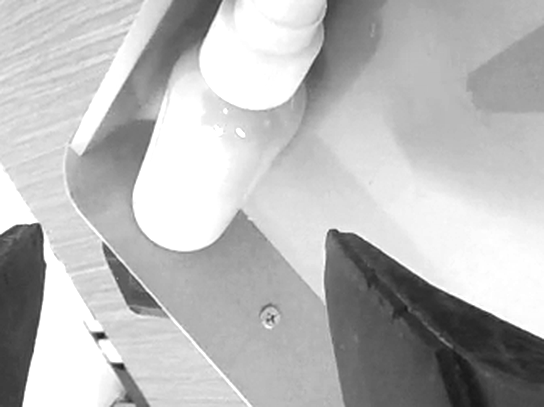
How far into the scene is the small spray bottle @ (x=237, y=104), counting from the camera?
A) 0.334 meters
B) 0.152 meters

B) 0.152 meters

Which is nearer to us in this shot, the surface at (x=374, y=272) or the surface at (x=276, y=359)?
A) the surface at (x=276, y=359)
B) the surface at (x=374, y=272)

B) the surface at (x=374, y=272)

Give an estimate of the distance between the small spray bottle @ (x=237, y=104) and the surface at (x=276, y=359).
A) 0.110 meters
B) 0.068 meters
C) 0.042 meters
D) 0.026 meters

A) 0.110 meters

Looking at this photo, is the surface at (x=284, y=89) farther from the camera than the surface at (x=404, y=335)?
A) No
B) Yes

B) Yes

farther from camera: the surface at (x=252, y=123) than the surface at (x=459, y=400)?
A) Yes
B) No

A) Yes

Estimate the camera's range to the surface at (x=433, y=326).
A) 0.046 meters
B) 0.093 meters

B) 0.093 meters

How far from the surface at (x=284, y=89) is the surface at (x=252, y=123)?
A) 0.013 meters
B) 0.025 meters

A) 0.013 meters

